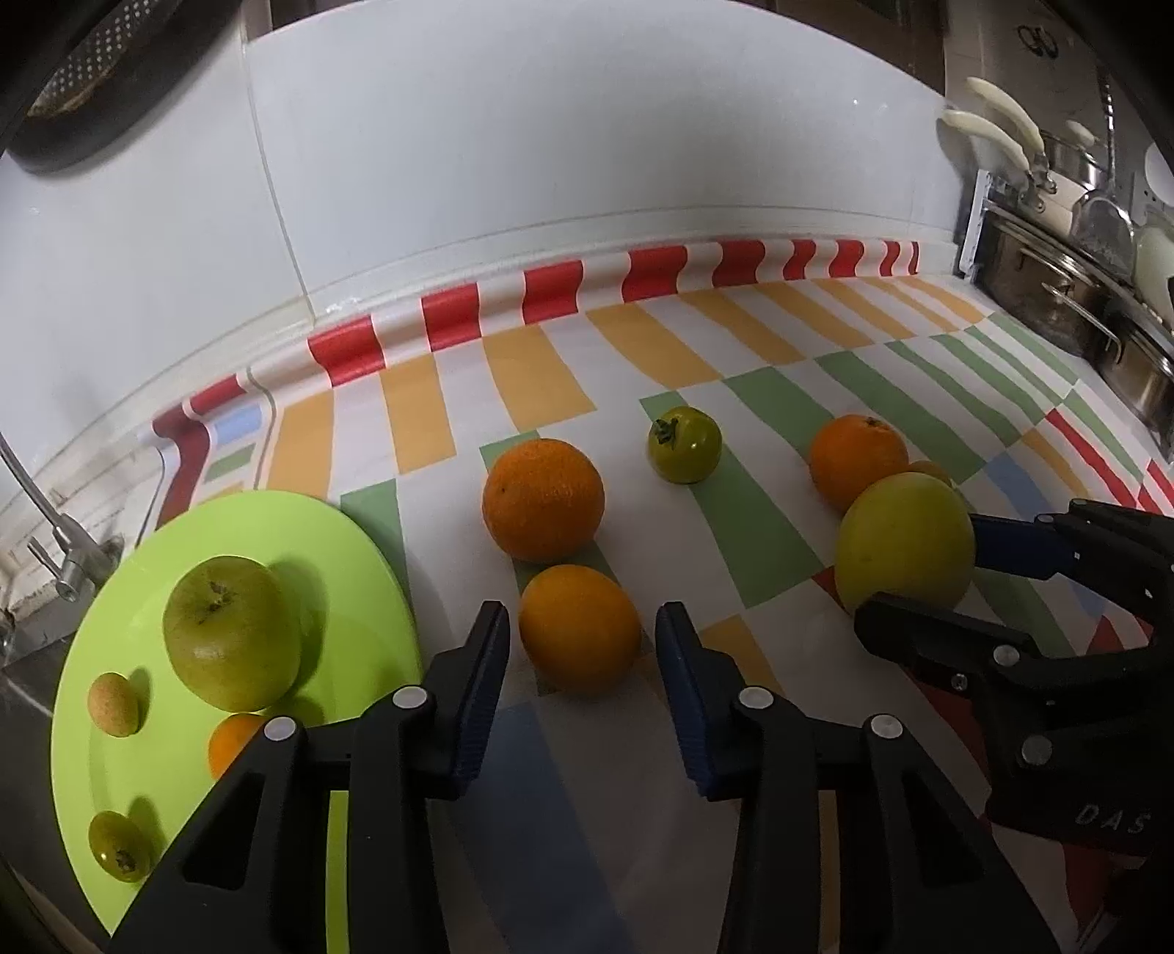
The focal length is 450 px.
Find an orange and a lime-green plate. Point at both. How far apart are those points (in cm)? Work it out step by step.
Orange: pixel (544, 492), depth ≈ 13.6 cm
Lime-green plate: pixel (360, 650), depth ≈ 11.9 cm
Gap across the image ≈ 7.3 cm
Depth gap = 13.6 - 11.9 = 1.7 cm
Straight-line distance = sqrt(gap across the image^2 + depth gap^2) = sqrt(7.3^2 + 1.7^2) = 7.5 cm
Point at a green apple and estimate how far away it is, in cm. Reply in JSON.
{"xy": [230, 630], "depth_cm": 9.2}
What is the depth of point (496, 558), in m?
0.158
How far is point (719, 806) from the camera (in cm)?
9.6
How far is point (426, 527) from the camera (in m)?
0.170
